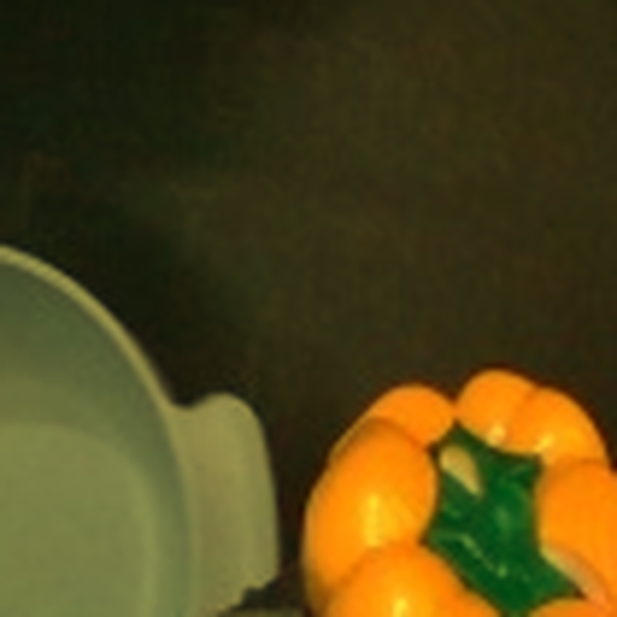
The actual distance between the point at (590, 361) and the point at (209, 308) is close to 11.5 centimetres.
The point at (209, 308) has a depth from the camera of 28.7 centimetres.
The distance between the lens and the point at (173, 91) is 29.5 centimetres.
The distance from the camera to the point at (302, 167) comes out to 28.7 centimetres.
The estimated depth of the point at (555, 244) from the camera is 27.3 centimetres.
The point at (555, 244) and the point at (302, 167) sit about 7.8 centimetres from each other.
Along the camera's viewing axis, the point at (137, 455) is 26.4 centimetres out.
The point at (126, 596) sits 26.5 centimetres from the camera.
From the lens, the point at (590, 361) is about 26.8 centimetres away.
